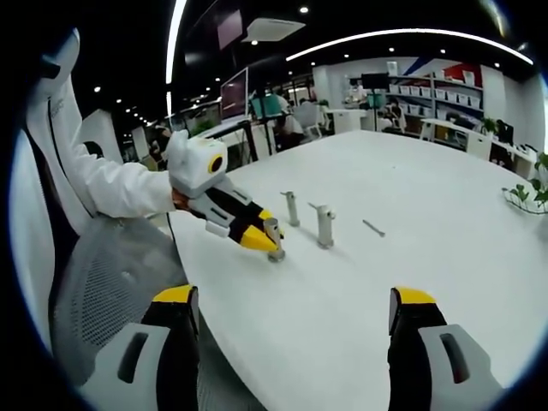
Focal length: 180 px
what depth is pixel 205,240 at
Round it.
33 centimeters.

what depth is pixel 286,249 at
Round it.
28 centimeters.

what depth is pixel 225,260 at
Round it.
27 centimeters.

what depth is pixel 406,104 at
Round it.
369 centimeters.

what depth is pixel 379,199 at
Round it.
34 centimeters.

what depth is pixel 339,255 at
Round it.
25 centimeters.

